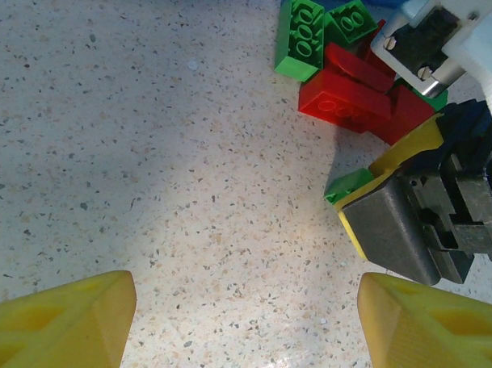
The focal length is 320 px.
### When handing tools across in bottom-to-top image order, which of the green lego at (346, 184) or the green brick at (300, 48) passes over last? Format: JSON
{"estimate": "the green brick"}

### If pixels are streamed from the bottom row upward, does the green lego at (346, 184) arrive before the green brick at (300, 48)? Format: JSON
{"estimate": "yes"}

